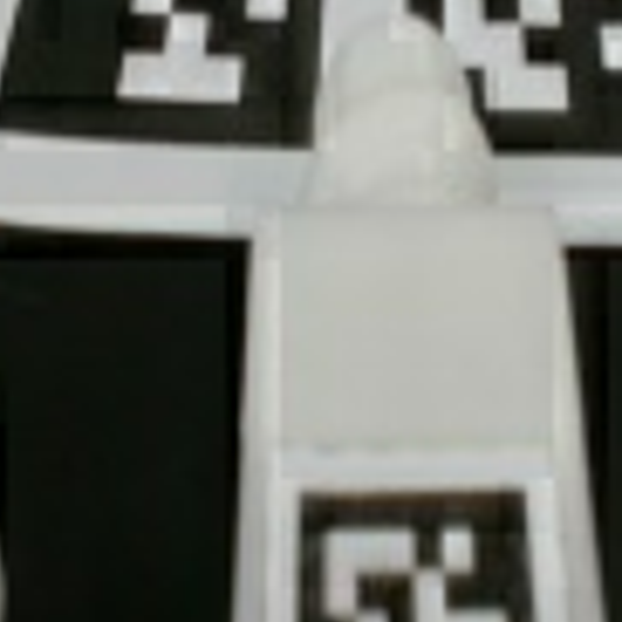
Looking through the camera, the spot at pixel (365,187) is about 0.117 m away.
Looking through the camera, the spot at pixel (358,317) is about 0.102 m away.
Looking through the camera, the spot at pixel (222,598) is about 0.125 m away.
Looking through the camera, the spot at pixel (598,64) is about 0.163 m away.
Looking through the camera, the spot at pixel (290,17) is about 0.171 m away.
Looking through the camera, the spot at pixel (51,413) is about 0.138 m away.
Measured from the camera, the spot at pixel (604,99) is 0.160 m away.
